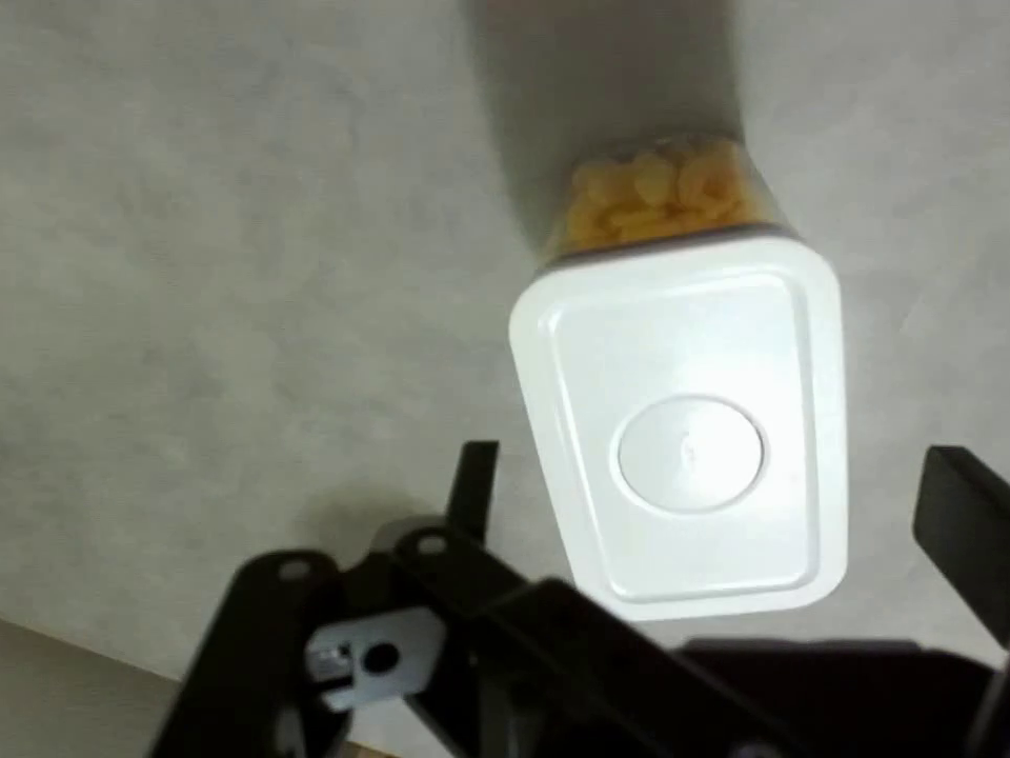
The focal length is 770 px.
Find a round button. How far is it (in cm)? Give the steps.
Position in the image: (690, 449)
Opposite edges: (619, 454), (762, 454)
Span in the image = 762 − 619 = 143 px
Actual span ≈ 5.0 cm
Distance from the camera = focal length × actual span ÷ span in the image = 770 × 5.0 ÷ 143 = 26.9 cm
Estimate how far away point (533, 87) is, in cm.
36.5
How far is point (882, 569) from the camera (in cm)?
51.0
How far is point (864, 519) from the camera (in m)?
0.49
